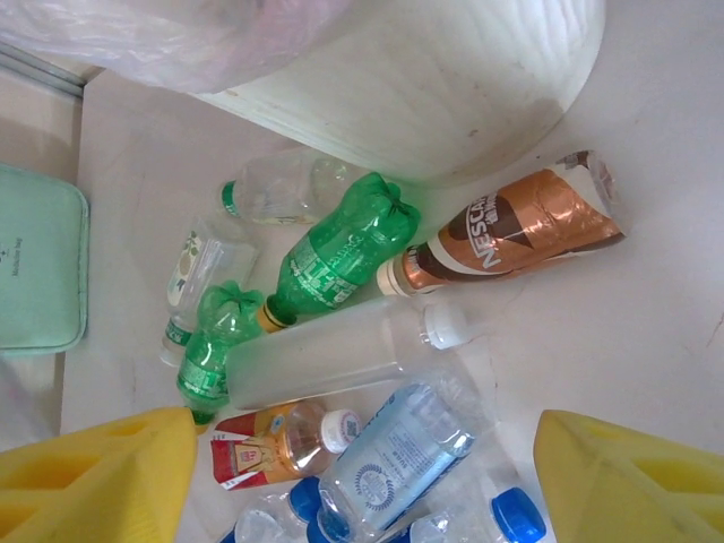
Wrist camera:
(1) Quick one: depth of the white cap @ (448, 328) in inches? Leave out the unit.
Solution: 11.3
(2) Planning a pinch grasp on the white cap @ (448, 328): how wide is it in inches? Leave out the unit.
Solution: 1.1
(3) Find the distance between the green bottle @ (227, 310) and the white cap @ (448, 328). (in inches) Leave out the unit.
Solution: 7.9
